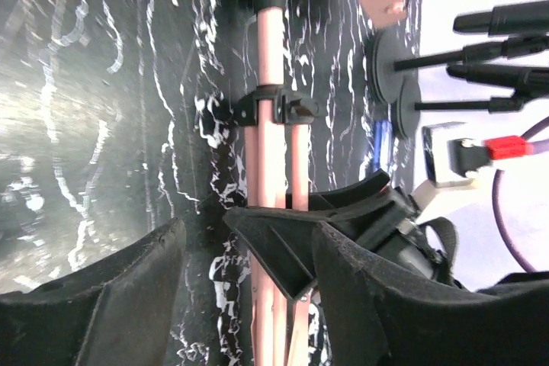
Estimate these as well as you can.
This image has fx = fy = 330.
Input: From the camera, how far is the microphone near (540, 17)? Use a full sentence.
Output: From where the picture was taken, the microphone near (540, 17) is about 33.7 cm away.
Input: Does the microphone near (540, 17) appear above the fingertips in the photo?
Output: Yes.
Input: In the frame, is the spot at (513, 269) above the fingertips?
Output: No.
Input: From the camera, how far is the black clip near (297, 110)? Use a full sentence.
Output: From where the picture was taken, the black clip near (297, 110) is about 22.8 cm away.
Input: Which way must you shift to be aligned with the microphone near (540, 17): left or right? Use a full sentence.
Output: From the hand's current position, the microphone near (540, 17) is to the right.
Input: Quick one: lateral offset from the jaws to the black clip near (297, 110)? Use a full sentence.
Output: Relative to the jaws, the side-to-side position of the black clip near (297, 110) is 3.3 cm to the right.
